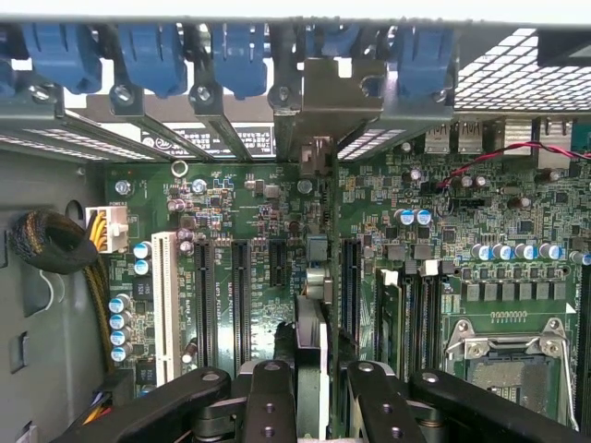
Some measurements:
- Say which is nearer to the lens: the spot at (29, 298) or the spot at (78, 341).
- It's the spot at (29, 298).
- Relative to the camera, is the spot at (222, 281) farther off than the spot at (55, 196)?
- yes
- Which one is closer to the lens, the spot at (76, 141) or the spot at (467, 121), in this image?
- It looks like the spot at (76, 141) is nearer.
